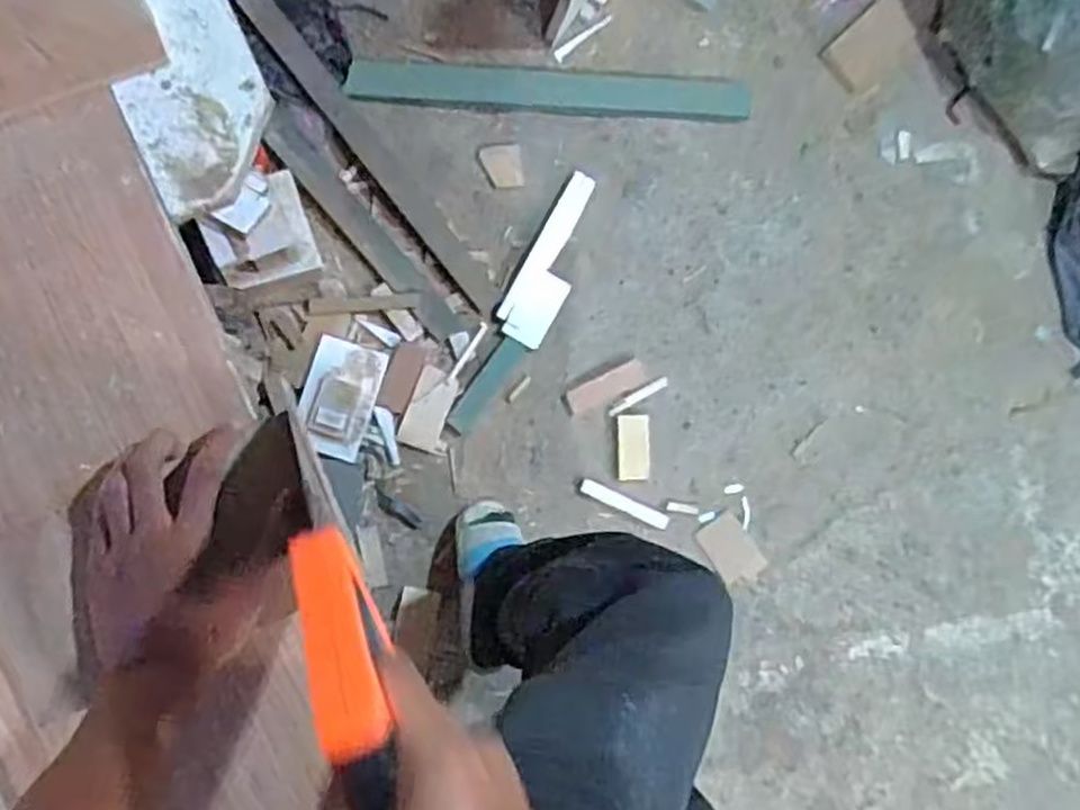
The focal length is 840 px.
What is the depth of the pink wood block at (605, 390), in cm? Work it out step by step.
Endpoints: (568, 408), (644, 366)
Actual size ≈ 13.8 cm
Apparent size = sqrt((644 - 568)^2 + (408 - 366)^2) = 87 px
Distance from the camera = focal length * actual size / apparent size = 840 * 13.8 / 87 = 133.2 cm
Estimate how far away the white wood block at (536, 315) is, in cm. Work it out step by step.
Endpoints: (551, 272), (512, 339)
Actual size ≈ 12.1 cm
Apparent size = sqrt((551 - 512)^2 + (339 - 272)^2) = 78 px
Distance from the camera = focal length * actual size / apparent size = 840 * 12.1 / 78 = 130.3 cm
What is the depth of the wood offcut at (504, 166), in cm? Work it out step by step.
Endpoints: (479, 163), (522, 163)
Actual size ≈ 6.7 cm
Apparent size = 522 - 479 = 43 px
Distance from the camera = focal length * actual size / apparent size = 840 * 6.7 / 43 = 130.9 cm
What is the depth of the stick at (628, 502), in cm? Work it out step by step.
Endpoints: (578, 483), (668, 525)
Actual size ≈ 15.7 cm
Apparent size = sqrt((668 - 578)^2 + (525 - 483)^2) = 99 px
Distance from the camera = focal length * actual size / apparent size = 840 * 15.7 / 99 = 133.2 cm
